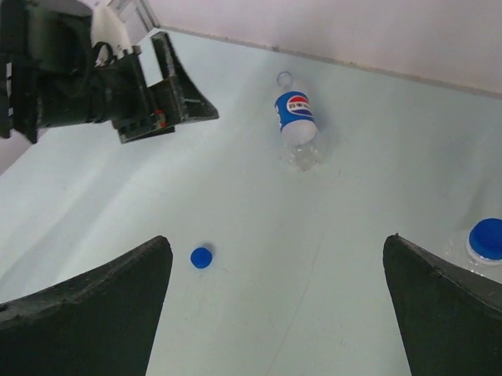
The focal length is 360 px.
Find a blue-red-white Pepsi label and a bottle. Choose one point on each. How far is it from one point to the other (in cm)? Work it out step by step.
Blue-red-white Pepsi label: pixel (292, 107), depth ≈ 59.7 cm
Bottle: pixel (304, 140), depth ≈ 58.4 cm
Gap in the image plane ≈ 6.1 cm
Depth gap = 59.7 - 58.4 = 1.3 cm
Straight-line distance = √(gap in the image plane² + depth gap²) = √(6.1² + 1.3²) = 6.2 cm
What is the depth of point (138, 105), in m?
0.403
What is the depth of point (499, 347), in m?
0.069
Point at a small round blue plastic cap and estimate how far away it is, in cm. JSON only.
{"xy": [202, 256], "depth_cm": 53.1}
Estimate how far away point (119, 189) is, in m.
0.643
